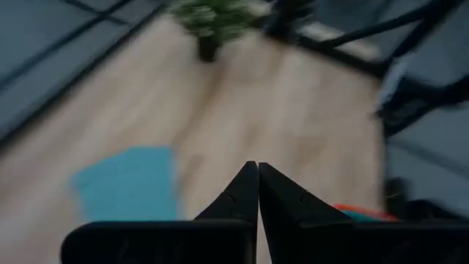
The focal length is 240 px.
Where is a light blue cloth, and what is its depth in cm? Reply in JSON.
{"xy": [124, 186], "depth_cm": 42.2}
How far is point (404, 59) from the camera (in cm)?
71.4
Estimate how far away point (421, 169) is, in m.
1.780
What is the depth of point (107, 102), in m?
0.521
